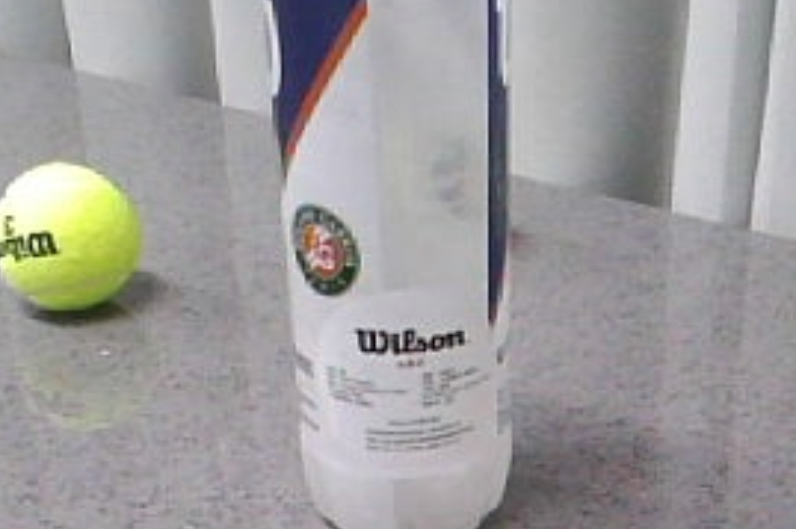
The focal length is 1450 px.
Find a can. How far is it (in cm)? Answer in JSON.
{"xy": [398, 217], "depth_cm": 43.9}
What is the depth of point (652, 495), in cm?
54.0
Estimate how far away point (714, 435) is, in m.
0.577
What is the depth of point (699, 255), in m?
0.732
